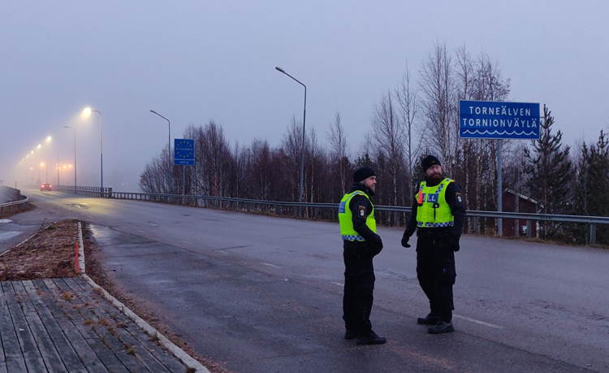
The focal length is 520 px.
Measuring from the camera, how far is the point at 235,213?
31359mm

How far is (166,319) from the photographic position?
6.84m

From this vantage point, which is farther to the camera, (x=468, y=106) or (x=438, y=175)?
(x=468, y=106)

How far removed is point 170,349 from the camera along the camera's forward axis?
519 cm

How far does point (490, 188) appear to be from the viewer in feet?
137

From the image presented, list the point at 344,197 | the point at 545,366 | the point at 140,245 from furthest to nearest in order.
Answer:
the point at 140,245 > the point at 344,197 > the point at 545,366

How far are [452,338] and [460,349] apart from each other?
0.42 metres

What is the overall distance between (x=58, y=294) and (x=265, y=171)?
224ft

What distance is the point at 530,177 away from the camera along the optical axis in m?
46.8

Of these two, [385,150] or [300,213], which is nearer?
[300,213]

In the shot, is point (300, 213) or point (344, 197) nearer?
point (344, 197)

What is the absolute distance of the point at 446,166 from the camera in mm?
35000

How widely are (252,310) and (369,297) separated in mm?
2301

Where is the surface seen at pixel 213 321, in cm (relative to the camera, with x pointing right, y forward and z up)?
(-118, 673, -176)

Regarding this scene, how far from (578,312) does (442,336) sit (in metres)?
2.28

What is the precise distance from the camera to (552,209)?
44.7m

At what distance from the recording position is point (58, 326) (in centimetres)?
591

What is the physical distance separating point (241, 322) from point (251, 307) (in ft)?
2.54

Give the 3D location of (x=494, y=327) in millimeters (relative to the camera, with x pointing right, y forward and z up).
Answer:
(2233, 6074, -1655)

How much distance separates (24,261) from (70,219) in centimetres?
1423

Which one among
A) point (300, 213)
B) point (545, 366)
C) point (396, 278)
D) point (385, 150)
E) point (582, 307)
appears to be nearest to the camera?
point (545, 366)

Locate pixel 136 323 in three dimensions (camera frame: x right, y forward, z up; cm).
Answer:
(-200, 611, -163)

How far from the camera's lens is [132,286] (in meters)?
9.11
